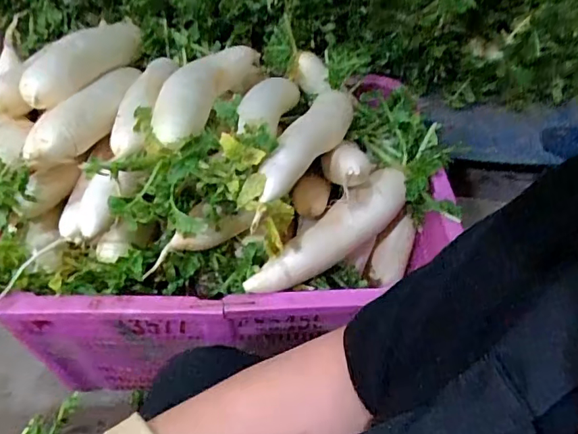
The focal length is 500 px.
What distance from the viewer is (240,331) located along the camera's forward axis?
2.241 feet

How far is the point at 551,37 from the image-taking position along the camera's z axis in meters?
1.136

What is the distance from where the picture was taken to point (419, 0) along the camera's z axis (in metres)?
1.158

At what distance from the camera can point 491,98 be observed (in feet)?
3.988

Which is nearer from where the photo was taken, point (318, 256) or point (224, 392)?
point (224, 392)

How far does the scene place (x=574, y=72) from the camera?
1.203 m

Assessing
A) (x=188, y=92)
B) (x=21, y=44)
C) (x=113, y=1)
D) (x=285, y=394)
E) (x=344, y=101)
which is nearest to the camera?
(x=285, y=394)

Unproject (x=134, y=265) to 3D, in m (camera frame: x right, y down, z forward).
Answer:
(-0.190, 0.059, 0.618)

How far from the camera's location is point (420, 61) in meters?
1.202

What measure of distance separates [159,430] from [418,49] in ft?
3.576

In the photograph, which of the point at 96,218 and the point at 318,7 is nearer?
the point at 96,218

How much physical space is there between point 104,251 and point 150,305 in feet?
0.390

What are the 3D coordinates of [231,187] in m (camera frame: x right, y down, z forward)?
(-0.067, -0.034, 0.583)

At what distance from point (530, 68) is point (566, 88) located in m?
0.134

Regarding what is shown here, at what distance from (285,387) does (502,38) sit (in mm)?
1088

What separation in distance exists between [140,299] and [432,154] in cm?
47.2

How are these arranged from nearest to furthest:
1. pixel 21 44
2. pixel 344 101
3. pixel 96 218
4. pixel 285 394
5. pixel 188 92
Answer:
pixel 285 394 → pixel 96 218 → pixel 188 92 → pixel 344 101 → pixel 21 44

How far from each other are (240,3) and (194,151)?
0.683 metres

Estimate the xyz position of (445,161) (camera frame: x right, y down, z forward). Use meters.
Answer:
(0.239, -0.085, 0.758)

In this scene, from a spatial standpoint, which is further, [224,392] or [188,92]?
[188,92]

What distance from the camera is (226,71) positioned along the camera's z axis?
2.483 feet

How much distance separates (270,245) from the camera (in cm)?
61.2

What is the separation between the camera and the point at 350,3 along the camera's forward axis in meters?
1.101
